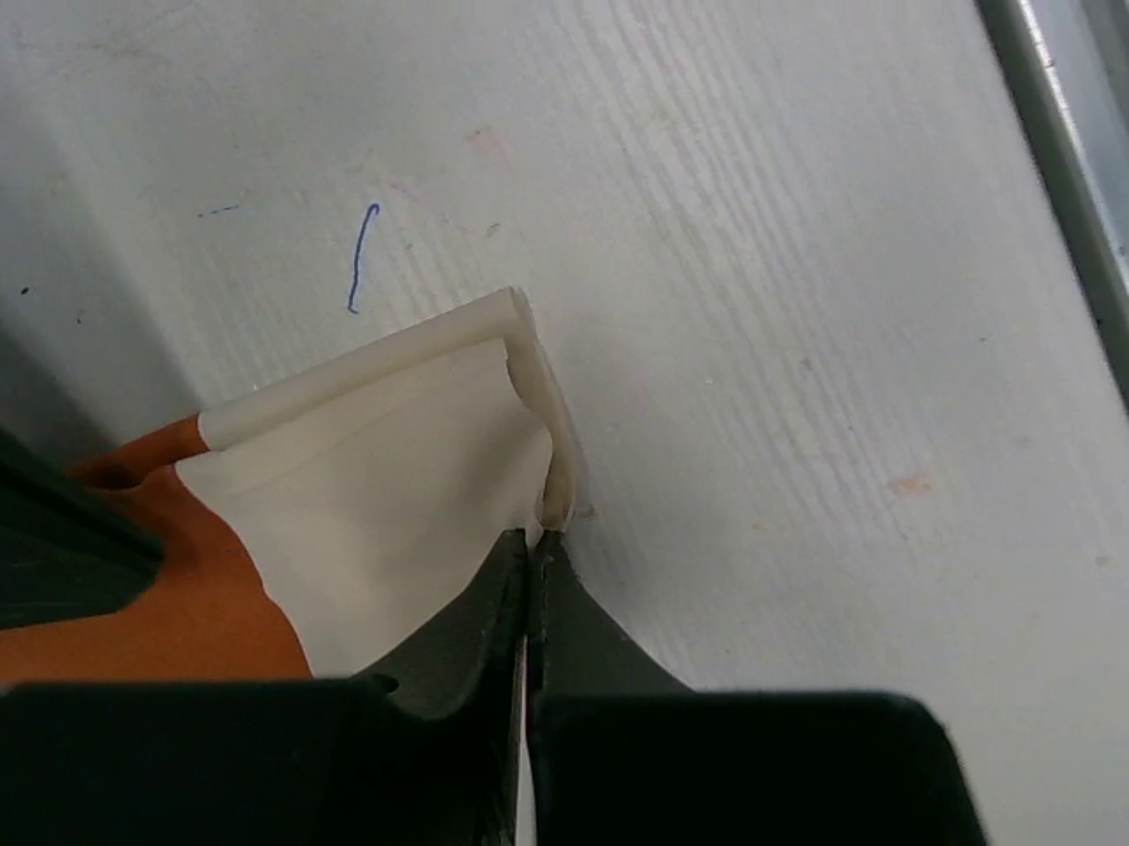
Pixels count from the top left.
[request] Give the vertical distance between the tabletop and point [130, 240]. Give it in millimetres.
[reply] about 0 millimeters
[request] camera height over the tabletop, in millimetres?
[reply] about 151 millimeters
